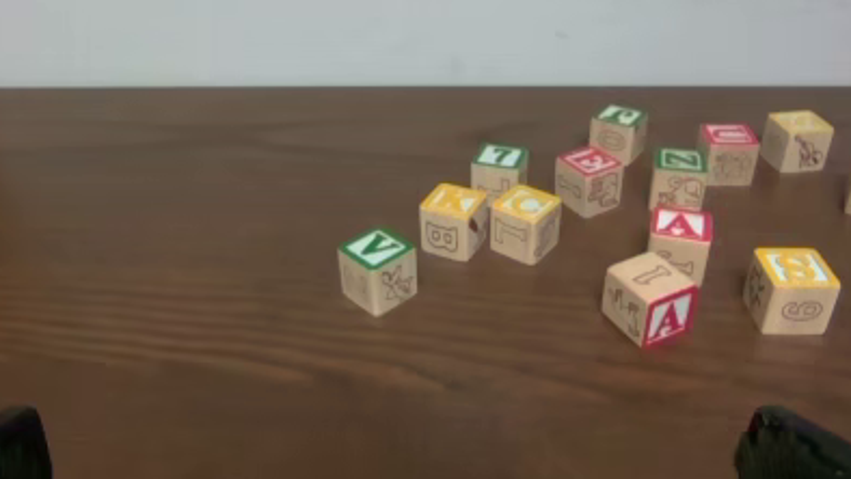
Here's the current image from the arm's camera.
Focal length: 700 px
1. width of the cube at 649,292, in cm?
Approx. 4.7 cm.
2. What's the range from the camera to the cube at 649,292, in cm?
Approx. 32.2 cm.
